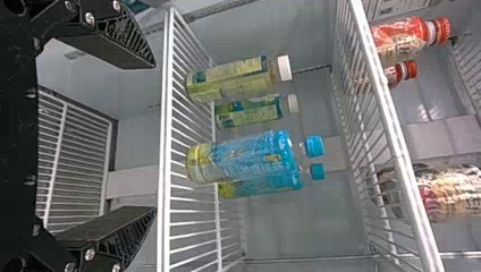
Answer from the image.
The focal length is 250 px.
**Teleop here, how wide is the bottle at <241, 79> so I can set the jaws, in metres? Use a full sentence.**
The span of the bottle at <241, 79> from edge to edge is 0.061 m.

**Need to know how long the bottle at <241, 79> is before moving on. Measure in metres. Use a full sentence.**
In real life, the bottle at <241, 79> is about 0.177 m long.

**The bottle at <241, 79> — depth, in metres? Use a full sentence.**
The distance from the camera to the bottle at <241, 79> is 0.402 m.

